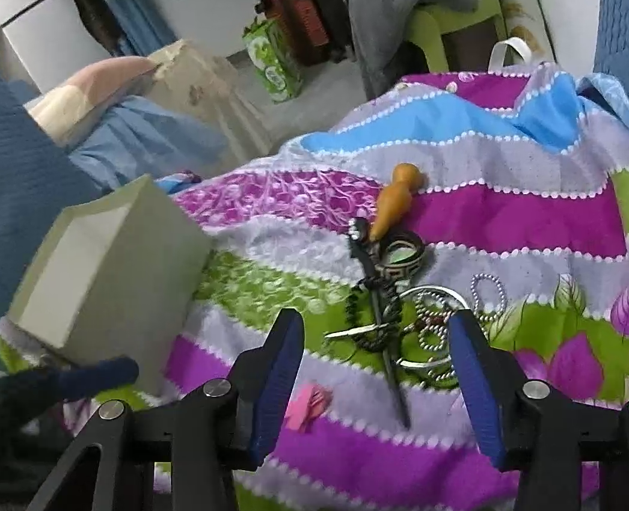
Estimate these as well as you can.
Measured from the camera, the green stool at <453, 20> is 0.558 meters away.
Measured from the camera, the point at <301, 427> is 0.231 meters away.
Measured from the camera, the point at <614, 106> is 0.192 meters away.
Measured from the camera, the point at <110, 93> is 0.597 meters away.
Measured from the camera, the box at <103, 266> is 0.271 meters away.
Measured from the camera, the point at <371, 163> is 0.365 meters away.
